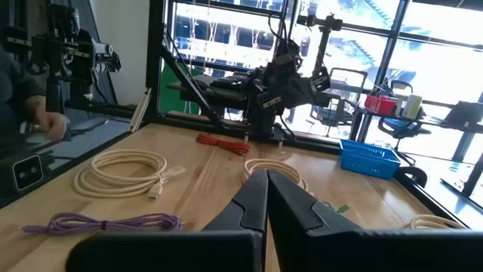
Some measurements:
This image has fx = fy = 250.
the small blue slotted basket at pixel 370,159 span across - 15 centimeters.
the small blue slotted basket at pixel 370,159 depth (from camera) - 65 centimeters.
